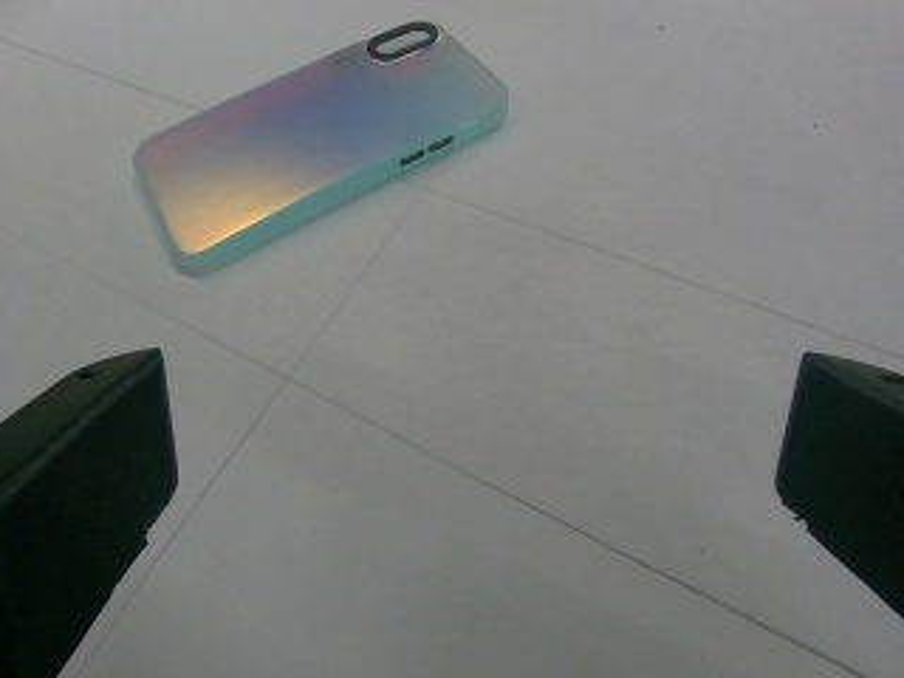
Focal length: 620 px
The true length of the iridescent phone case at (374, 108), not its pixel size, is 0.15 meters.
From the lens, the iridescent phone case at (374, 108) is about 0.26 meters away.
